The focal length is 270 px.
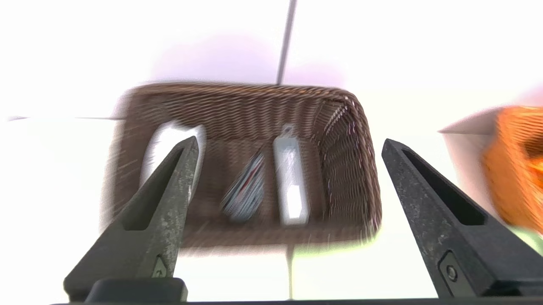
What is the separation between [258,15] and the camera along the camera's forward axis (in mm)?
276

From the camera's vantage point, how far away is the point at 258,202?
0.403 meters

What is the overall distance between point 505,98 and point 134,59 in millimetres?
525

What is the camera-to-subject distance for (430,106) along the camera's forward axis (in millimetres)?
423

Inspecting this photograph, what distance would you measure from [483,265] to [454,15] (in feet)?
1.032

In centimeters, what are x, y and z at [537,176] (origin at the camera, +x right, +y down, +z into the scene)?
(44.6, 3.8, 45.3)

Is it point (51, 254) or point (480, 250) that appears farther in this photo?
point (51, 254)

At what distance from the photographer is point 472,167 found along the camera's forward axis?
0.467m

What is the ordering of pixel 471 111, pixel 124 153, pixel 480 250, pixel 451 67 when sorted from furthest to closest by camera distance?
pixel 471 111 > pixel 451 67 > pixel 124 153 > pixel 480 250

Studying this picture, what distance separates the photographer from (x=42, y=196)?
1.284ft

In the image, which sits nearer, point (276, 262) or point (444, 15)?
point (444, 15)

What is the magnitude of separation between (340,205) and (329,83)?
0.169 m

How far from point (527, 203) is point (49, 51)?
2.074 feet

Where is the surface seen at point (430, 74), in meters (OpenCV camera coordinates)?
(0.212, -0.105, 0.359)

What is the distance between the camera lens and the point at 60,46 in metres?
0.312

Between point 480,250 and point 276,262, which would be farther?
point 276,262

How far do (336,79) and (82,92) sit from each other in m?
0.361

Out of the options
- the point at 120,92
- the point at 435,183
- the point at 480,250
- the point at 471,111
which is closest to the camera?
the point at 480,250

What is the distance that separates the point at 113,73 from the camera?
35.7cm

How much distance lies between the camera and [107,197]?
11.52 inches

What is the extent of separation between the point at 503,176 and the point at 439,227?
1.493 ft

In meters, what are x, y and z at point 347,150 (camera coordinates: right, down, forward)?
(0.106, -0.005, 0.380)

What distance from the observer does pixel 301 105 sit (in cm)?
39.2
